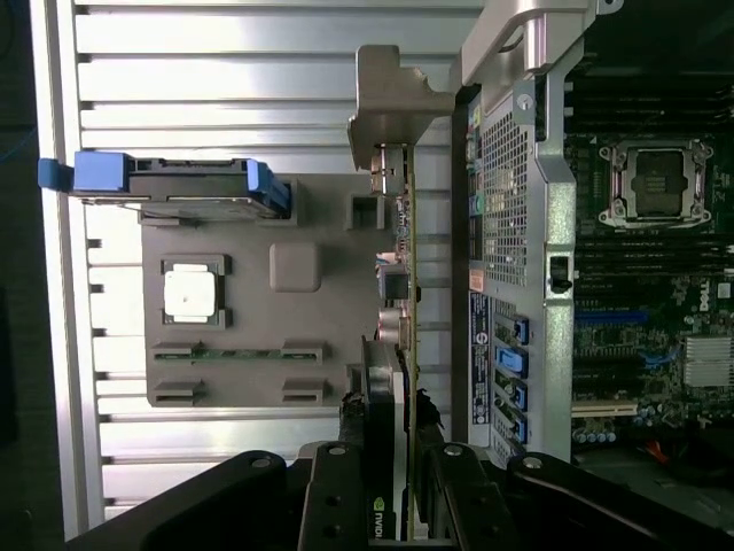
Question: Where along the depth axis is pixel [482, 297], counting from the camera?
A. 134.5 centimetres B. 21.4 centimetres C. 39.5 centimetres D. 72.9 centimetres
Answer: C.

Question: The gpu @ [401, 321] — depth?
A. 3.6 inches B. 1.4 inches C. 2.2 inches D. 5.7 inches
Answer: D.

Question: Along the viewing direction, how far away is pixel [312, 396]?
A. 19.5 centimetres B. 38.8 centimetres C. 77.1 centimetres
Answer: B.

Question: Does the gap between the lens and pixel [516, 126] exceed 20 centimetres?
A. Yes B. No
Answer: A.

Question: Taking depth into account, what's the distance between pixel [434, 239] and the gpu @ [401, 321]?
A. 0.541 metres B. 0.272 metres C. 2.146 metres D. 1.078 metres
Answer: B.

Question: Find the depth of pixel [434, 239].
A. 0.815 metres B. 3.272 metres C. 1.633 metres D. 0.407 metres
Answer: D.

